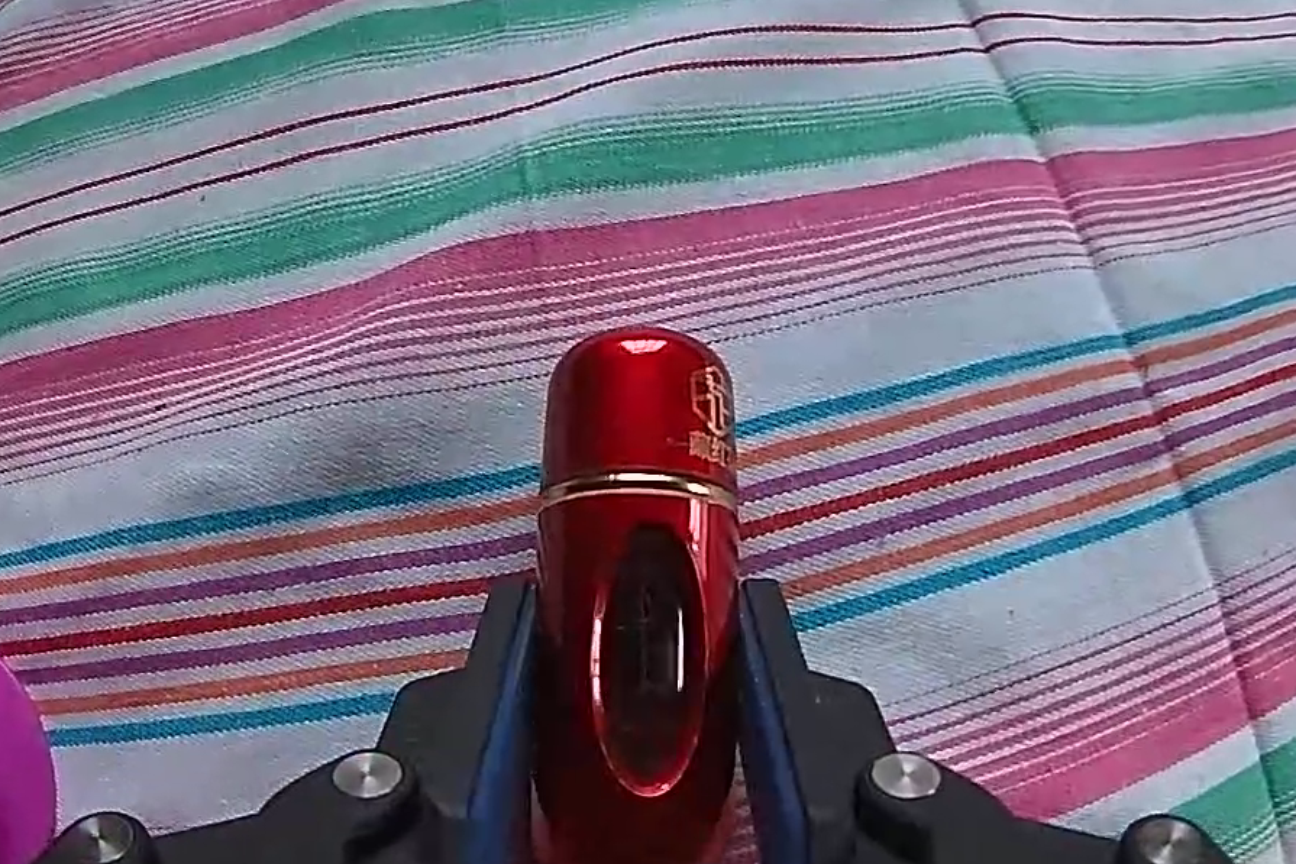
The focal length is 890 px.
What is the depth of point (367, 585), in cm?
12.5
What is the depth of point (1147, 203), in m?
0.154
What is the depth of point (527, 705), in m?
0.101
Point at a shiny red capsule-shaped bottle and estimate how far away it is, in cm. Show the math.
Location: (640, 539)
Edges: (537, 602), (732, 603)
Apparent size = sqrt((732 - 537)**2 + (603 - 602)**2) = 195 px
Actual size ~ 2.4 cm
Depth = focal length * actual size / apparent size = 890 * 2.4 / 195 = 11.0 cm
